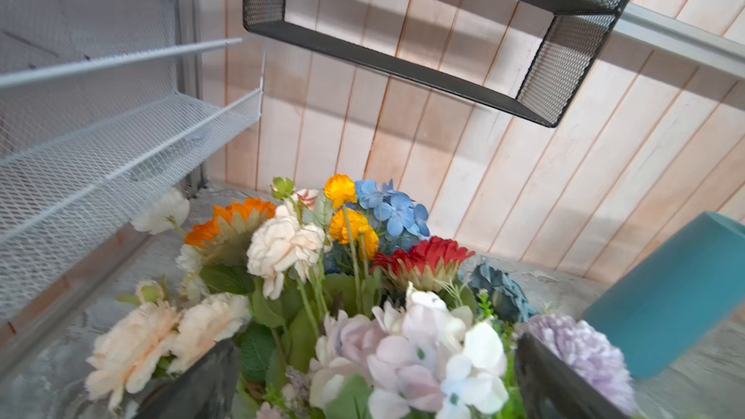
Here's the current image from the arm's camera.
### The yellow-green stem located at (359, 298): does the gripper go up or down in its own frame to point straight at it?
down

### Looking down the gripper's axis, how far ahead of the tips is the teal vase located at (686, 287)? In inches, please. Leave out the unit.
7.2

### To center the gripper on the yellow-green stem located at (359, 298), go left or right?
left

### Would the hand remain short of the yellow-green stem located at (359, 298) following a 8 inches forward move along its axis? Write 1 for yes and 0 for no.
0

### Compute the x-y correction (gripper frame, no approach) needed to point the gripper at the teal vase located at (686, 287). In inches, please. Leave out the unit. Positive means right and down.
(14.6, 6.2)

